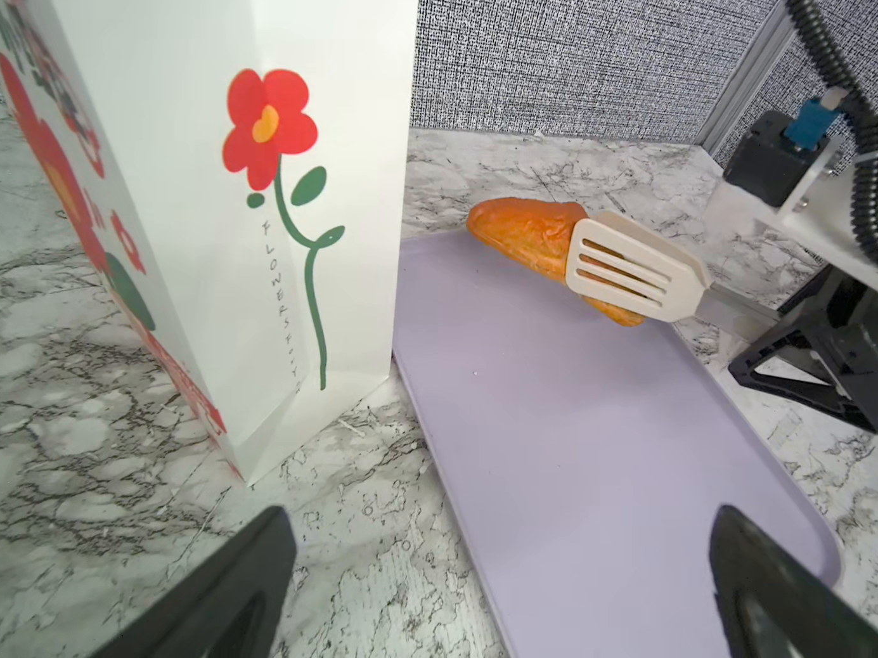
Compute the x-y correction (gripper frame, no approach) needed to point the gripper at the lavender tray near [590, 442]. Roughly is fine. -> Right 8 centimetres and down 16 centimetres.
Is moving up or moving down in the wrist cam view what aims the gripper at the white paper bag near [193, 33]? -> Up.
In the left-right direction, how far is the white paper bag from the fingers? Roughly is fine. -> Left 7 centimetres.
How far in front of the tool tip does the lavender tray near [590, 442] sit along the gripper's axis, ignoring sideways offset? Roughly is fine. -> Approx. 18 centimetres.
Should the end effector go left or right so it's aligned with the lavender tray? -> Right.
